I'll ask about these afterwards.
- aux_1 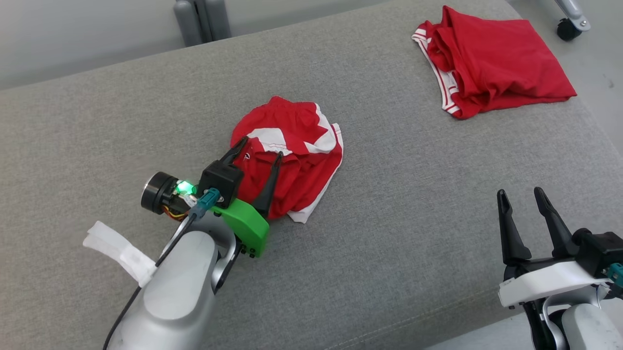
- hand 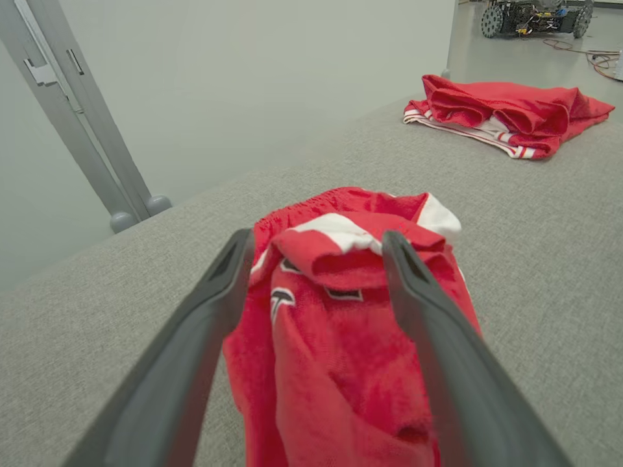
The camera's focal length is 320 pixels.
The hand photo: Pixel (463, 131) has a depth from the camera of 37.9 centimetres.
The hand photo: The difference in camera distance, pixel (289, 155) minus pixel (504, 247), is 16.1 centimetres.
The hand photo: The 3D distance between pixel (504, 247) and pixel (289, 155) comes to 25.8 centimetres.
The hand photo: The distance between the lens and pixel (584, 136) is 35.9 centimetres.
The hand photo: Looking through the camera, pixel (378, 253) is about 10.8 centimetres away.
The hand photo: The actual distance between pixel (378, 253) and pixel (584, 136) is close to 40.5 centimetres.
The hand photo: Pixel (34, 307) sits 23.9 centimetres from the camera.
